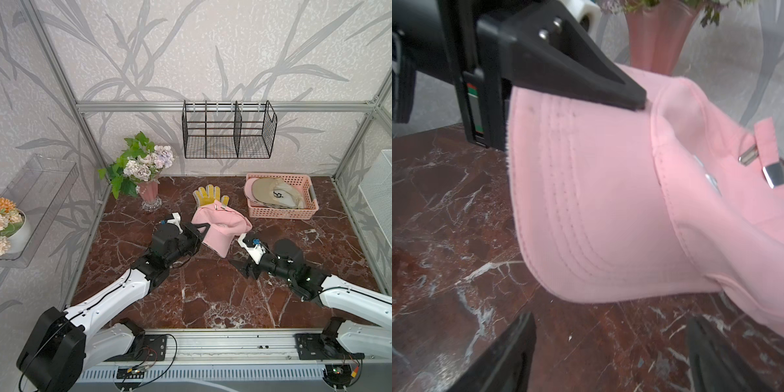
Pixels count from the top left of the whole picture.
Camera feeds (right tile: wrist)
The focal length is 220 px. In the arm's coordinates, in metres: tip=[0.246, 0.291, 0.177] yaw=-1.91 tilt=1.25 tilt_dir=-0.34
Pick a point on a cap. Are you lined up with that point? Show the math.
Cap: pixel (607, 203)
Where the gripper would land if it went straight down: (604, 386)
Error right in the picture ~ -0.002 m
Error up in the picture ~ 0.046 m
Picture right, in the arm's axes = (cos(yaw), sin(yaw)) = (cos(-1.91), sin(-1.91)) = (-0.333, -0.943)
Picture up, in the arm's axes = (-sin(yaw), cos(yaw)) = (0.943, -0.333)
Move = error right * picture right + error up * picture up = -0.002 * (-0.333, -0.943) + 0.046 * (0.943, -0.333) = (0.044, -0.013) m
Goal = tip + move = (0.246, 0.291) + (0.044, -0.013) = (0.290, 0.278) m
Distance to move = sqrt(0.044**2 + (-0.013)**2) = 0.046 m
Lined up (within 0.02 m)? 0.046 >= 0.02, so no
